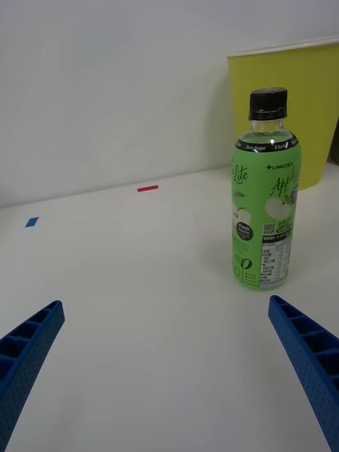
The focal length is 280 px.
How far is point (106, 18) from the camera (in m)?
0.481
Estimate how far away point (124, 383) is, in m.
0.252
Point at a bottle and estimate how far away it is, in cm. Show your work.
Position in the image: (265, 167)
Edge pixels: (232, 188), (297, 188)
Size in the image = 297 - 232 = 65 px
Actual size ≈ 6.0 cm
Distance = focal length * actual size / size in the image = 280 * 6.0 / 65 = 25.8 cm
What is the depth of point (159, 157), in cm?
62.2
